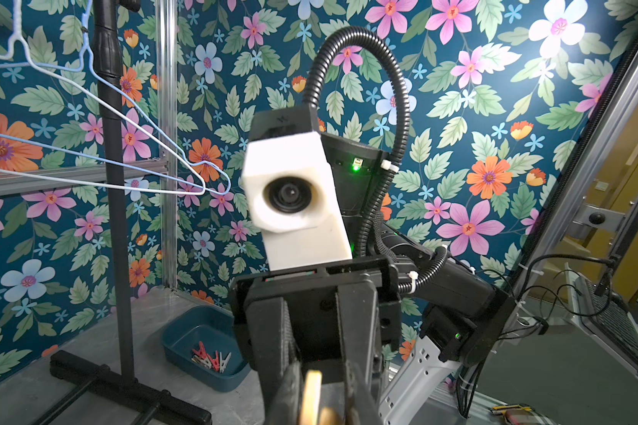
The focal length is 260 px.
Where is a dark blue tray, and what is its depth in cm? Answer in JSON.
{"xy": [178, 338], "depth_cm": 71.8}
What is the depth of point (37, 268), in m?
0.559
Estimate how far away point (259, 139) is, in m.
0.119
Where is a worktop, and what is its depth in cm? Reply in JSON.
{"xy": [71, 382], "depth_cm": 56.7}
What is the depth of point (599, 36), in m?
0.451
